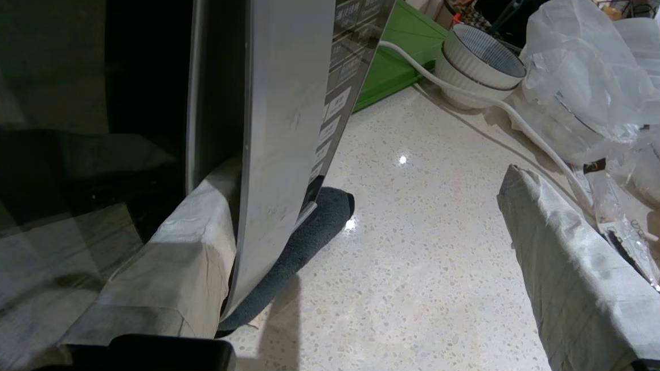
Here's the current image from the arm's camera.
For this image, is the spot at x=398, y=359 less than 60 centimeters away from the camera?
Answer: Yes.
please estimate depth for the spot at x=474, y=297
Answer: About 31.6 centimeters.
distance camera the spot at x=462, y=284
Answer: About 32.2 centimeters.
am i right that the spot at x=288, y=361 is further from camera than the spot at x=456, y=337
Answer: No.
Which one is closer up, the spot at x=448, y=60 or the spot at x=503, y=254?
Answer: The spot at x=503, y=254.
